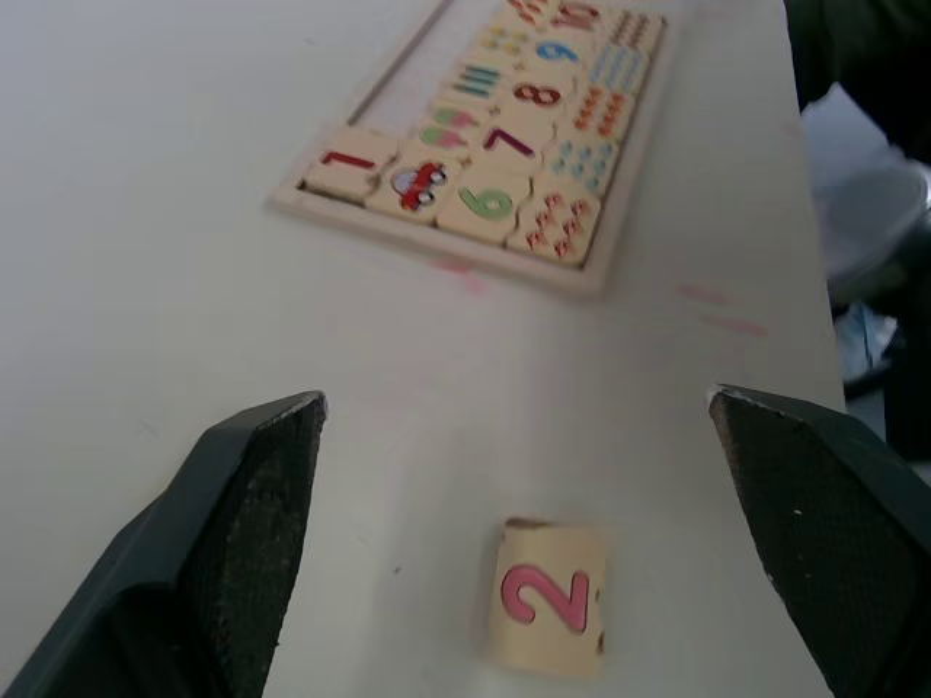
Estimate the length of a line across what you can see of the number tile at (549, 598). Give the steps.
Actual size ≈ 2.7 cm
Edge pixels: (491, 594), (602, 602)
Size in pixels = √((602 − 491)² + (602 − 594)²) = 111 px
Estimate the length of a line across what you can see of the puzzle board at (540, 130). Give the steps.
Actual size ≈ 12.6 cm
Edge pixels: (368, 81), (642, 159)
Size in pixels = √((642 − 368)² + (159 − 81)²) = 285 px
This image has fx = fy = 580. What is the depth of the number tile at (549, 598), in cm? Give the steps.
Depth = focal length × actual size / size in pixels = 580 × 2.7 / 111 = 14.1 cm
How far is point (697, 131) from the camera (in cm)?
24.8
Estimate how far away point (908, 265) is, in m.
0.377
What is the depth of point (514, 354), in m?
0.181
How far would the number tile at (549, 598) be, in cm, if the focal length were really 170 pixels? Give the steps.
Depth = focal length × actual size / size in pixels = 170 × 2.7 / 111 = 4.1 cm
